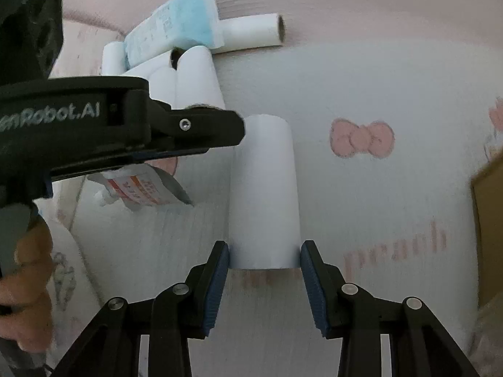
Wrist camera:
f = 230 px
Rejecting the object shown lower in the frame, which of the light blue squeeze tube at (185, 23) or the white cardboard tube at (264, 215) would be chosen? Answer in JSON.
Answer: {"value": "the light blue squeeze tube"}
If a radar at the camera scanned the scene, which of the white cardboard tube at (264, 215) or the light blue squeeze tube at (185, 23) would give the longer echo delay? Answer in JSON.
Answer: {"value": "the light blue squeeze tube"}
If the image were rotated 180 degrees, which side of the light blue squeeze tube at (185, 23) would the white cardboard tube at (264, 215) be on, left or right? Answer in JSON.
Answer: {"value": "left"}
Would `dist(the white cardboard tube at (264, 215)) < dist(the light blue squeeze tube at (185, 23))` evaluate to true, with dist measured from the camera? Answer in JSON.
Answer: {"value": "yes"}
